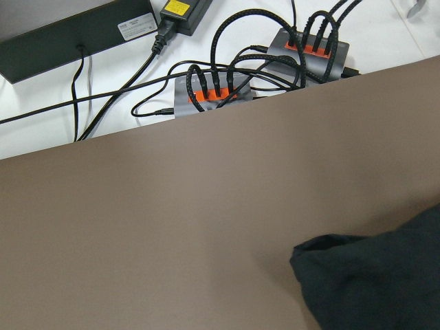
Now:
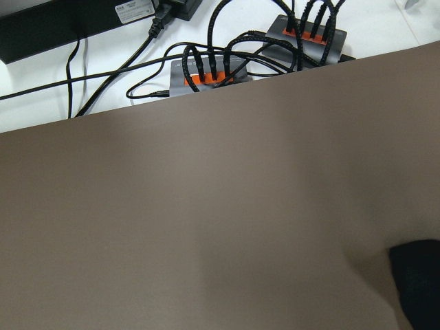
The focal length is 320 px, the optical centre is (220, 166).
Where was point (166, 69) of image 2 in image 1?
[170, 85]
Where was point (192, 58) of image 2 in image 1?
[196, 75]
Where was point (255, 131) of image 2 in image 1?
[260, 151]
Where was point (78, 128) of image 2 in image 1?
[86, 151]
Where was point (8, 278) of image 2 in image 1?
[21, 304]
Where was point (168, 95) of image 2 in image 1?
[172, 112]
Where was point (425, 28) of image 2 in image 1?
[428, 37]
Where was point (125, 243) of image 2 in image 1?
[135, 267]
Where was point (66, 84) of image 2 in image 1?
[71, 105]
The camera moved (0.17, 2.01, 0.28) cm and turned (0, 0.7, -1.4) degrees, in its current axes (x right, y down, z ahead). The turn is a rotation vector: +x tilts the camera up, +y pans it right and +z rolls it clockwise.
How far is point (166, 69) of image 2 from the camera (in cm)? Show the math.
Match in image 1: (170, 85)
Lens distortion: small
Without the rotation = (170, 85) rotated by (0, -0.7, 1.4) degrees = (168, 84)
Disparity in y = 84 − 69 = 15 px
Pixels from centre = 84 − 166 = -82 px
Depth = (focal length × move down − pixels from centre × move ahead) ÷ disparity = (320 × 2.01 − (-82) × 0.28) ÷ 15 = (643.2 − (-22.96)) ÷ 15 = 666.16 ÷ 15 = 44.4 cm
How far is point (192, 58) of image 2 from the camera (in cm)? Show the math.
Match in image 1: (196, 75)
Lens distortion: small
Without the rotation = (196, 75) rotated by (0, -0.7, 1.4) degrees = (194, 74)
Disparity in y = 74 − 58 = 16 px
Pixels from centre = 74 − 166 = -92 px
Depth = (focal length × move down − pixels from centre × move ahead) ÷ disparity = (320 × 2.01 − (-92) × 0.28) ÷ 16 = (643.2 − (-25.76)) ÷ 16 = 668.96 ÷ 16 = 41.8 cm
